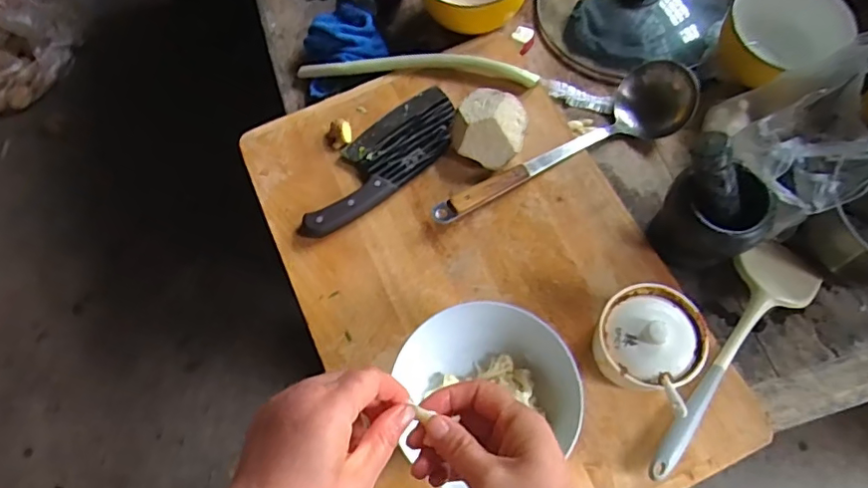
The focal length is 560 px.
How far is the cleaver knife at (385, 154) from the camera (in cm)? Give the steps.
Opposite edges: (297, 231), (455, 109)
Physical size parallel to the image plane ≈ 24.5 cm
Size in the image = sqrt((455 - 297)^2 + (231 - 109)^2) = 200 px
Distance = focal length * physical size / size in the image = 560 * 24.5 / 200 = 68.6 cm
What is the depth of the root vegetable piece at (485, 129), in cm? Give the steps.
Opposite edges: (490, 88), (490, 170)
Physical size parallel to the image plane ≈ 9.7 cm
Size in the image = 170 - 88 = 82 px
Distance = focal length * physical size / size in the image = 560 * 9.7 / 82 = 66.2 cm
